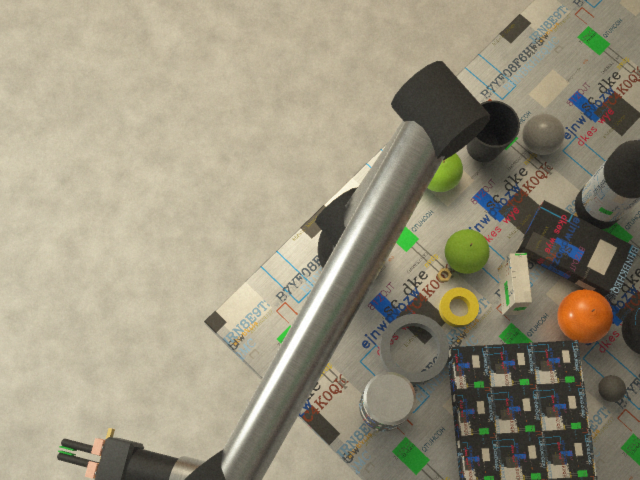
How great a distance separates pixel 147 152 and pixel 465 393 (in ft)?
4.40

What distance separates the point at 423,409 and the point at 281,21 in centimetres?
145.4

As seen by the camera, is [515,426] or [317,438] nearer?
[515,426]

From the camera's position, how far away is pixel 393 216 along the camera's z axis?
44.05 inches

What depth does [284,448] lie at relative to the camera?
7.306ft

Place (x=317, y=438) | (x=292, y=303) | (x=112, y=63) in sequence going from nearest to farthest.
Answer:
(x=292, y=303)
(x=317, y=438)
(x=112, y=63)

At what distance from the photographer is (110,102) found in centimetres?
247.5

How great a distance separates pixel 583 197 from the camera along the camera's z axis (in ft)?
4.78

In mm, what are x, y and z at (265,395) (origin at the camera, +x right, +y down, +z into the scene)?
(-68, 194, 1163)

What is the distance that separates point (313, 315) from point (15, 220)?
4.793ft

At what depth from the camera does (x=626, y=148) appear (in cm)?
130.6

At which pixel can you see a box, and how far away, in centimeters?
[577, 250], 144.1 centimeters

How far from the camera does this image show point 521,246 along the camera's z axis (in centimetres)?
144.3

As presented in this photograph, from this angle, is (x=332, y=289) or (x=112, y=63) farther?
(x=112, y=63)

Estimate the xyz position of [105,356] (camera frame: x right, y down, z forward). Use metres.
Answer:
(-0.526, 0.285, 2.282)

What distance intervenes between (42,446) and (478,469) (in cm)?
126.5

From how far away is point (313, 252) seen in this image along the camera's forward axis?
1473 millimetres

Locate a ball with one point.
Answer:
[543, 134]

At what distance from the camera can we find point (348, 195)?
1.33m
